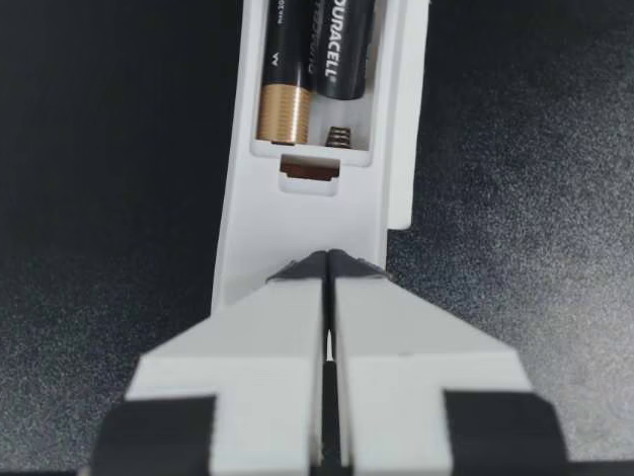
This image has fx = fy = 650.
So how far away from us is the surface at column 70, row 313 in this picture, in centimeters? 19.0
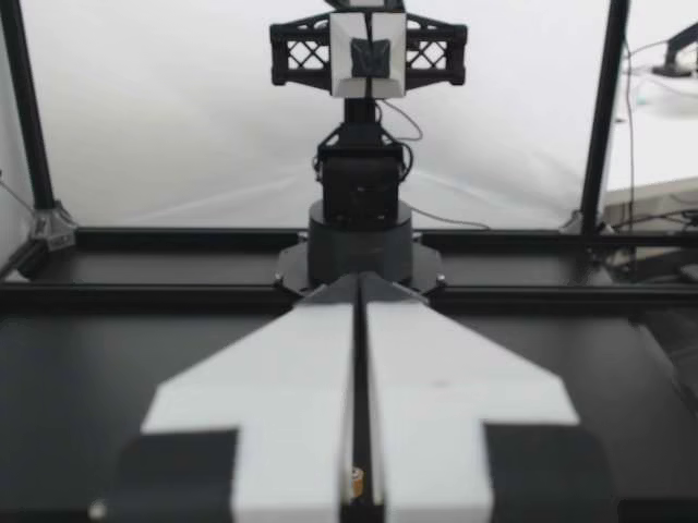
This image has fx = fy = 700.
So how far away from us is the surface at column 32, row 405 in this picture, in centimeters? 62.5
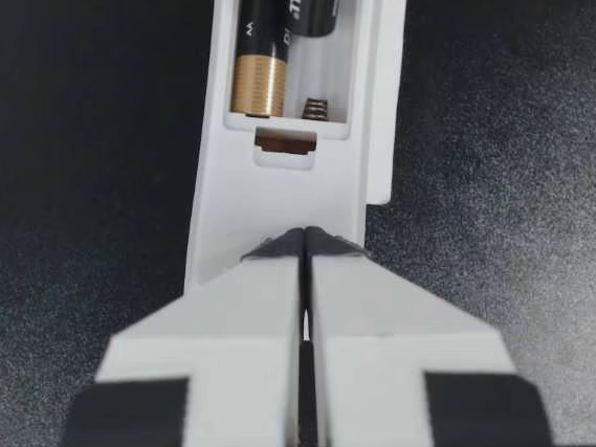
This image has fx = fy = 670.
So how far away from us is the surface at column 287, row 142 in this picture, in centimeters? 16.6
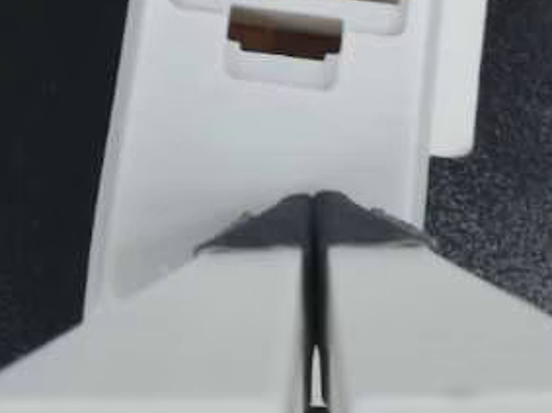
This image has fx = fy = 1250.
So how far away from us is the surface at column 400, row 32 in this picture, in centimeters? 16.1
